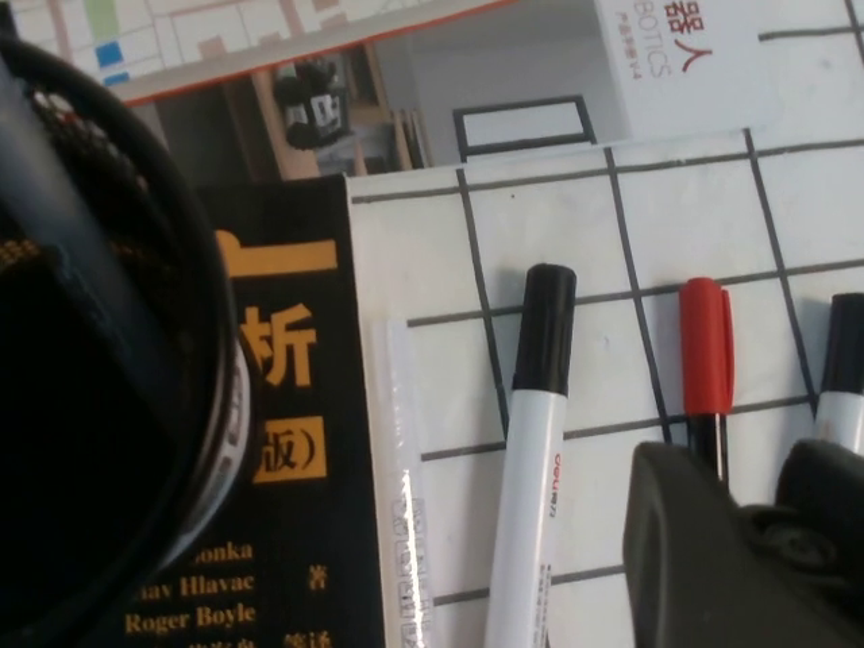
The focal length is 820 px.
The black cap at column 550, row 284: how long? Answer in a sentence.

The longest measurement of the black cap at column 550, row 284 is around 3.7 cm.

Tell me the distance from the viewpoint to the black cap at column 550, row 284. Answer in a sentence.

From the lens, the black cap at column 550, row 284 is about 23.6 cm away.

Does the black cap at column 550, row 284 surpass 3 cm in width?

No.

